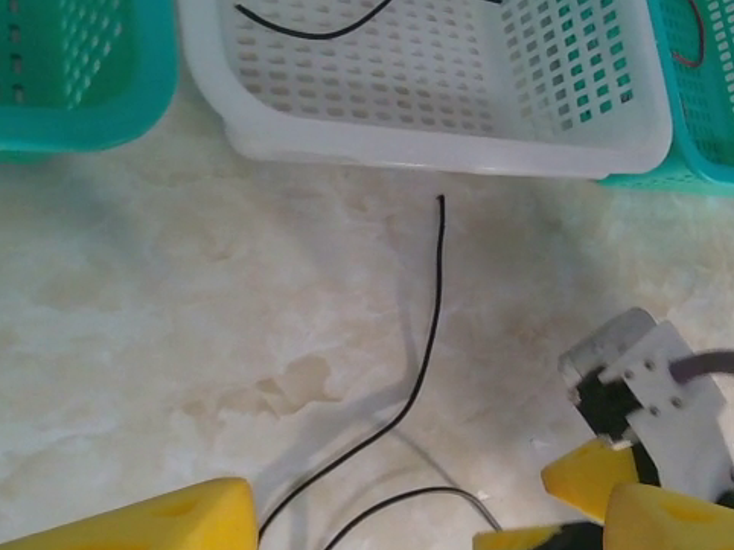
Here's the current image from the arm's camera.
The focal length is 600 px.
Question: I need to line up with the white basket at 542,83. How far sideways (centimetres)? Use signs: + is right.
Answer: 7.4

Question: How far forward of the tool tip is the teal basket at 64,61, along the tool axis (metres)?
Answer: 0.214

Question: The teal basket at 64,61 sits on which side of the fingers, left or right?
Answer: left

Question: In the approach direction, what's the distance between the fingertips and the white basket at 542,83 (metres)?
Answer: 0.347

